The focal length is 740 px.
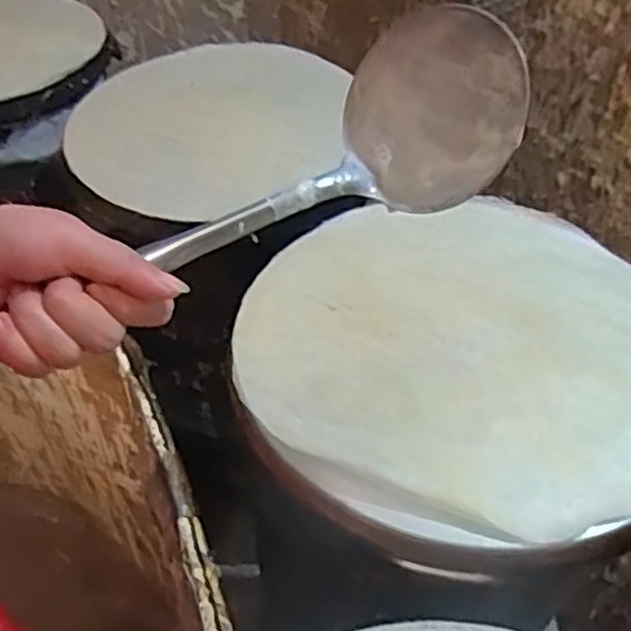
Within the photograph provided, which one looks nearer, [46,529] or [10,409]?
[10,409]

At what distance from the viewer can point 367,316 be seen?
2.185 ft

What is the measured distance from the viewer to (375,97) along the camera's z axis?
15.79 inches

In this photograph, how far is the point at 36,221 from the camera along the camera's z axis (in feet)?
1.061

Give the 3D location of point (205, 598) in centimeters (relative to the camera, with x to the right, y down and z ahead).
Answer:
(-9.1, 23.2, 58.9)

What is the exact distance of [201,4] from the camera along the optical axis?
2.205 m

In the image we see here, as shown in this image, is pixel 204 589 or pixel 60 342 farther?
pixel 204 589

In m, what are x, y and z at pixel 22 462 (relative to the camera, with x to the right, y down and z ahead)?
(-0.578, 0.290, 1.389)

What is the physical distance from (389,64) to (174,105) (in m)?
0.589

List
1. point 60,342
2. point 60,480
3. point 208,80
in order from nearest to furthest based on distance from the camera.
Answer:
point 60,342, point 208,80, point 60,480

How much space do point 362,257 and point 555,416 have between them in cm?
23.5

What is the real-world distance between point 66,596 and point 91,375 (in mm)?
731

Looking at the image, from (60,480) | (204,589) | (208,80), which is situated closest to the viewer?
(204,589)

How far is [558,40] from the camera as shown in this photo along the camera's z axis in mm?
1386

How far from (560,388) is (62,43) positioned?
86.0cm

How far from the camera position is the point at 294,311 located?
0.678 meters

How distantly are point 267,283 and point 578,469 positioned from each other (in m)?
0.316

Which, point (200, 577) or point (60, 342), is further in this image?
point (200, 577)

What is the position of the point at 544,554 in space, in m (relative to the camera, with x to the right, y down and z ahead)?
(0.159, 0.169, 0.533)

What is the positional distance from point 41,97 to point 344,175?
0.760 m

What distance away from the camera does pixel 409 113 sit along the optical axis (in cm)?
39.7

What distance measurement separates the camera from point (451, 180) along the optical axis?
381mm

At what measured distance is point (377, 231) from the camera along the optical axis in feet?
2.538
